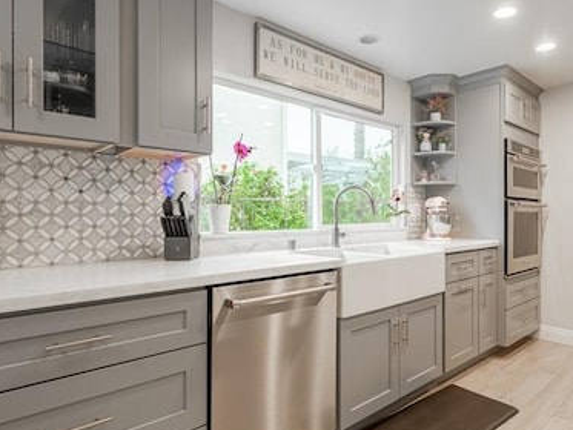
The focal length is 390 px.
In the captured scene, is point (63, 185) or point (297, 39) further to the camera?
point (297, 39)

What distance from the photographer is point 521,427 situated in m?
1.99

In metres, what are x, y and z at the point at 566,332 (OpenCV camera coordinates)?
(2.51, 1.06, 3.19)

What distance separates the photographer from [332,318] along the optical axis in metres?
1.86

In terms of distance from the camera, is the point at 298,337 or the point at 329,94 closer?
the point at 298,337

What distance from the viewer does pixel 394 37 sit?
256 cm

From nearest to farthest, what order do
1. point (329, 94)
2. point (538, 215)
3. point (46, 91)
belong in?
1. point (46, 91)
2. point (329, 94)
3. point (538, 215)

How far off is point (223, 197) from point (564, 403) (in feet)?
7.94

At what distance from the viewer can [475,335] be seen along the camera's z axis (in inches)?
108

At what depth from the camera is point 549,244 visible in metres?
3.34

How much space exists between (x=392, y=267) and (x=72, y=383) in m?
1.50

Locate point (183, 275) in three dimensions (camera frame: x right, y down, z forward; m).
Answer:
(-0.35, 0.21, 1.45)

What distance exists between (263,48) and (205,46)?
26.0 inches

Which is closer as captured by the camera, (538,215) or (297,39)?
(297,39)

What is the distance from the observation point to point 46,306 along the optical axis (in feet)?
3.90

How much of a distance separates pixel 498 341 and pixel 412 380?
45.2 inches

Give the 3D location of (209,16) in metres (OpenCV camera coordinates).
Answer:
(-0.33, -0.90, 1.85)

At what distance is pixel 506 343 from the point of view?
115 inches

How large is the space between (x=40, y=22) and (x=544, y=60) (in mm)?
3152

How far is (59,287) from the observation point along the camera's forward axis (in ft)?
4.11

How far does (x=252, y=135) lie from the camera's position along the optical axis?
2533 mm

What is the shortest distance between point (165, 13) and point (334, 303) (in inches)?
58.0

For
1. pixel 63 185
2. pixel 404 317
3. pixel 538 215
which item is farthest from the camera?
pixel 538 215
